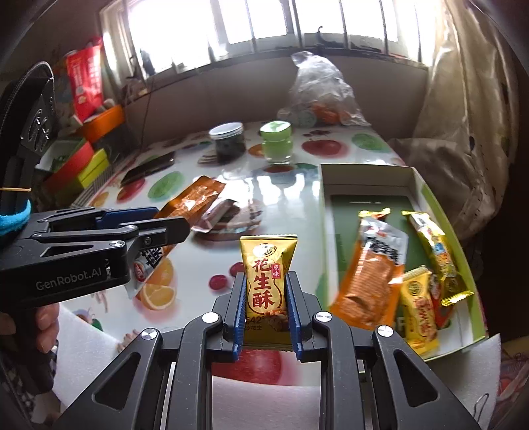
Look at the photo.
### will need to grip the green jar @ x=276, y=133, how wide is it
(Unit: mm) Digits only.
52

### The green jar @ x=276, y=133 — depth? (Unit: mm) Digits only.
318

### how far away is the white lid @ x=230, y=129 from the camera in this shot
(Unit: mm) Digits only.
372

